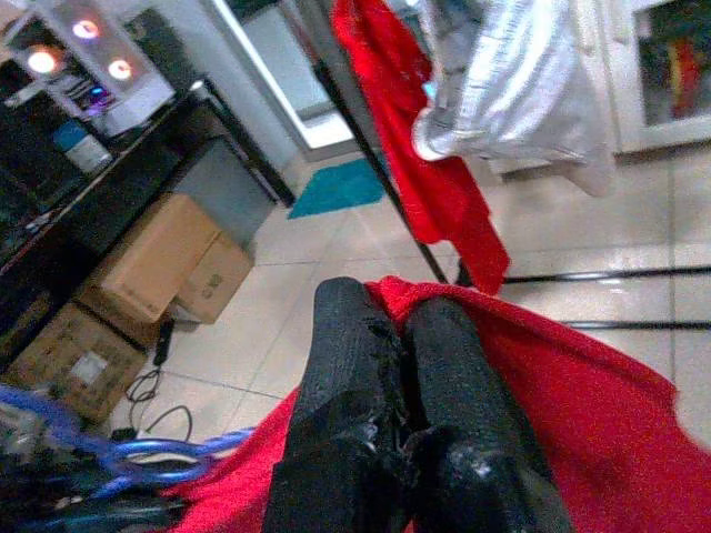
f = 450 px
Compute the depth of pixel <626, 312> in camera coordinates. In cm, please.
90.2 centimeters from the camera.

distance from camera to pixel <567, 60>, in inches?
Around 20.4 inches.

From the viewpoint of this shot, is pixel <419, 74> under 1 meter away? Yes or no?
yes

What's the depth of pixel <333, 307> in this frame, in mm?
Roughly 83 millimeters.

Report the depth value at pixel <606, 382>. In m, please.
0.095 meters.

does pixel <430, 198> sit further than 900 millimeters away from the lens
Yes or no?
no

